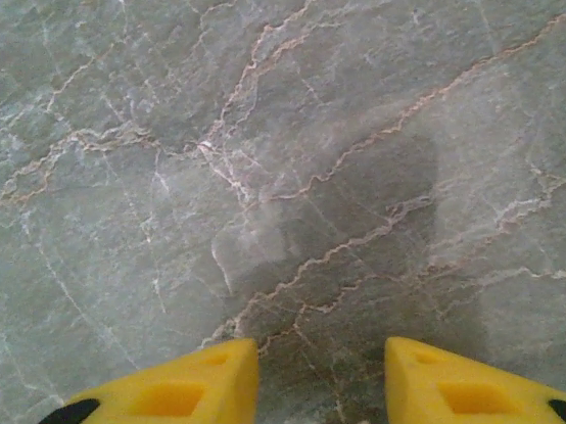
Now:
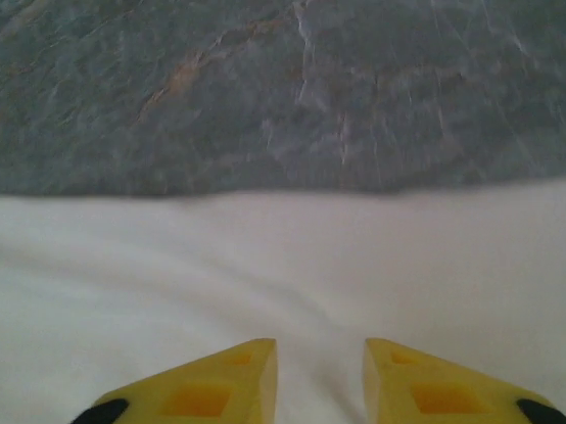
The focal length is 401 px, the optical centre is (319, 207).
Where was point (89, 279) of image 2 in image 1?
out of view
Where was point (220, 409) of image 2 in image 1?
on the gripper
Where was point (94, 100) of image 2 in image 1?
out of view
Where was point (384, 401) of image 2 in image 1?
on the gripper
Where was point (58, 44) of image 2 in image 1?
out of view
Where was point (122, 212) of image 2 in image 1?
out of view
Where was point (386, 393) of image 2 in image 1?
on the gripper
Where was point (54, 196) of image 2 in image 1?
out of view
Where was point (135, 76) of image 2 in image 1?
out of view
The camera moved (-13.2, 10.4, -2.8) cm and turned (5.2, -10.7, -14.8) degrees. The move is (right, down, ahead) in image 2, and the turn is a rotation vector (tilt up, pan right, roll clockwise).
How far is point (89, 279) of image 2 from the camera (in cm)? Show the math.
Same point in image 1: out of view, so can't triangulate
Depth ~ 18.6 cm
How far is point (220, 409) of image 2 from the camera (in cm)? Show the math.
Same point in image 1: it moves with the camera, so can't triangulate
Depth ~ 7.1 cm
